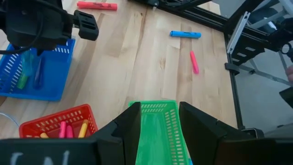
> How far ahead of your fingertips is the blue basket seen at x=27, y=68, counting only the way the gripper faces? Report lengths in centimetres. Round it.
21 centimetres.
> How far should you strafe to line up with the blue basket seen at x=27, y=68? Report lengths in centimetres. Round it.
27 centimetres left.
